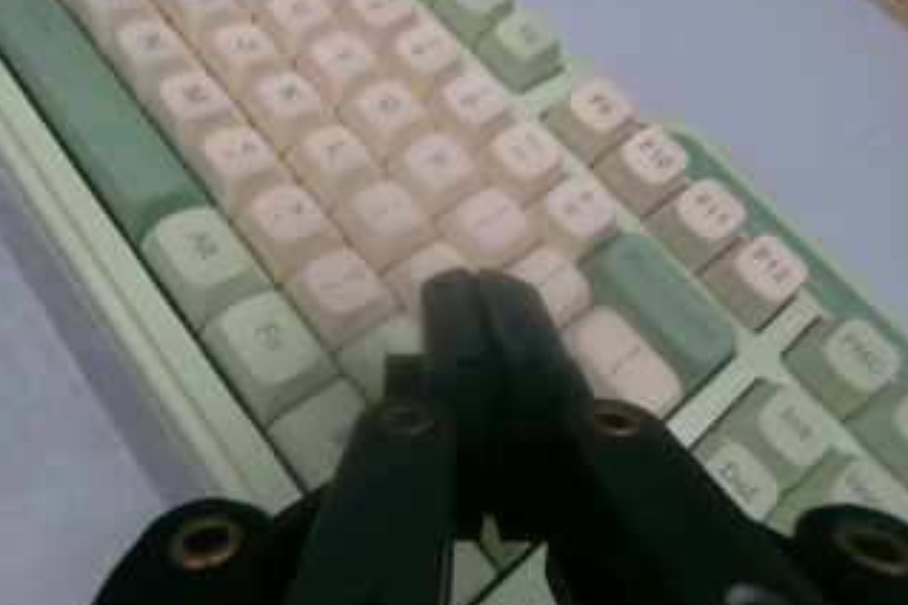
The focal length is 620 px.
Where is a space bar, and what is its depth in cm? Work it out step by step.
Pixel: (127, 161)
Opposite edges: (38, 107), (101, 62)
Span in pixels = sqrt((101 - 38)^2 + (107 - 62)^2) = 77 px
Physical span: about 1.7 cm
Depth = focal length * physical span / span in pixels = 620 * 1.7 / 77 = 13.7 cm
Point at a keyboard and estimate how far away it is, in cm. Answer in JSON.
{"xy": [286, 135], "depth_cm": 14.1}
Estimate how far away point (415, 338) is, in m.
0.122
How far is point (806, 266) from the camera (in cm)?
15.6
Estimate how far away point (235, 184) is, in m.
0.130
